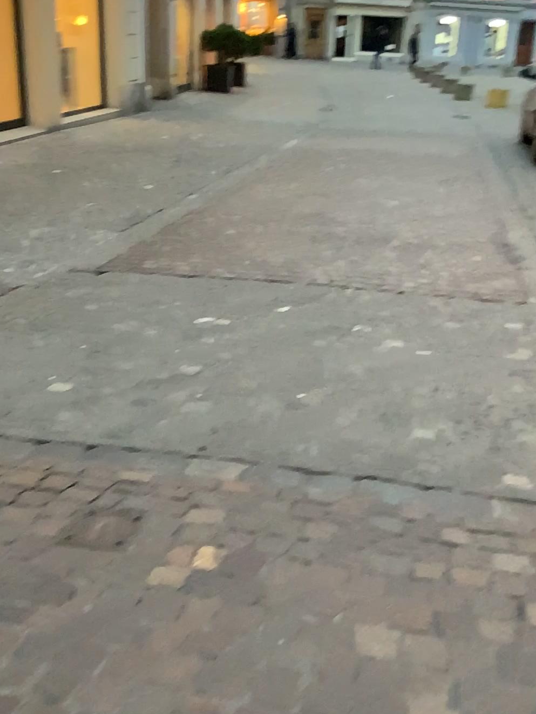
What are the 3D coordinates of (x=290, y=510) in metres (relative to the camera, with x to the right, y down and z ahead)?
(0.07, 0.46, 2.54)

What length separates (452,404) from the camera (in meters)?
3.37

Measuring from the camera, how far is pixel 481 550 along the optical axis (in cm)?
237

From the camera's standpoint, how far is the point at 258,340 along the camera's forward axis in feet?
13.3

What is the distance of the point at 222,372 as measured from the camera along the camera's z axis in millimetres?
3636

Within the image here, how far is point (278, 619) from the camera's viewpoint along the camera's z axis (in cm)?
204

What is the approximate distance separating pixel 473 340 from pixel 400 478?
156cm

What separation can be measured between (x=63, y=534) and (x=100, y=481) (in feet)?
1.04

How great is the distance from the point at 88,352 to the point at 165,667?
7.24 feet

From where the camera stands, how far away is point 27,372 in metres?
3.63

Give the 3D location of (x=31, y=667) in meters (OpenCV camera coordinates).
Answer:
(-0.51, 0.68, 1.86)

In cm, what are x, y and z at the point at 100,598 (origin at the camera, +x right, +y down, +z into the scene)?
(-41, 60, 210)

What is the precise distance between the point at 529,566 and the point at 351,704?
2.56 ft

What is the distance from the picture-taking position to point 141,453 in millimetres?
2877

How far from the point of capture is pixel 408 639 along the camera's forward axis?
1.98m

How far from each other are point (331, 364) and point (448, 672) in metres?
2.00

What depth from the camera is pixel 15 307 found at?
15.0ft
